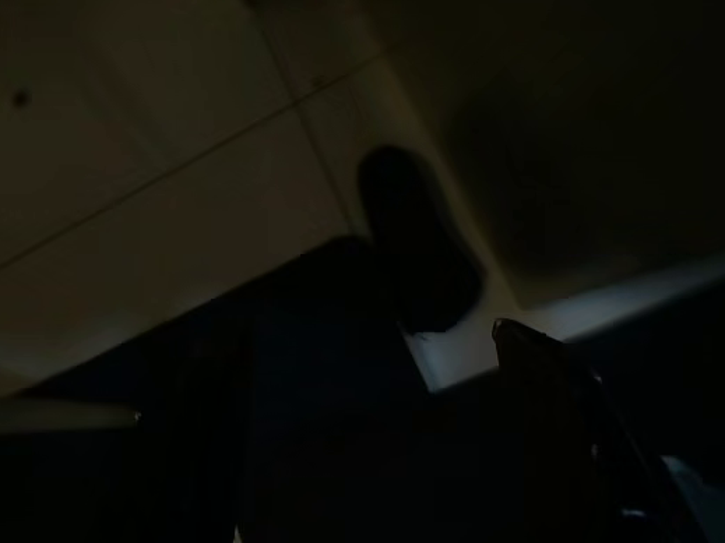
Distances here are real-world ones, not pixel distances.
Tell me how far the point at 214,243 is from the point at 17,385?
347 millimetres

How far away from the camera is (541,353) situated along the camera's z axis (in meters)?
0.09

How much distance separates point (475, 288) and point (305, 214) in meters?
0.21

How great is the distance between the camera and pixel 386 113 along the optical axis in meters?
0.66

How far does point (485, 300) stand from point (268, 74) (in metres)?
0.37

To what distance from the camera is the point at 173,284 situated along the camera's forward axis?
0.70 m

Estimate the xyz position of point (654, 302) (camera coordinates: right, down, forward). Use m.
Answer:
(0.296, 0.031, 0.582)

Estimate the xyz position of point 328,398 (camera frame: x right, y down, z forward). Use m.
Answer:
(-0.038, 0.144, 0.645)

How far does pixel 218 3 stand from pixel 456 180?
38.4 cm

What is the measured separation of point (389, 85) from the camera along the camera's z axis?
0.66 metres

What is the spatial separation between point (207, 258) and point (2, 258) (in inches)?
12.56

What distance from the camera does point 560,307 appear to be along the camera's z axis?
60.0 centimetres

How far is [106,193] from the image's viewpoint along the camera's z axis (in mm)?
733

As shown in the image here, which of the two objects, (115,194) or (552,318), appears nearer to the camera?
(552,318)

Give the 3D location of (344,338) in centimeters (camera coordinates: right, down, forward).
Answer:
(-2.1, 7.6, 64.6)

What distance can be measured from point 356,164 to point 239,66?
199 millimetres

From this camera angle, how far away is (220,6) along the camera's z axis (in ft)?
2.35

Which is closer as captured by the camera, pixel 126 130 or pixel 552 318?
pixel 552 318

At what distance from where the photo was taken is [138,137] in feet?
2.38

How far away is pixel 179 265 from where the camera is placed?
0.70m
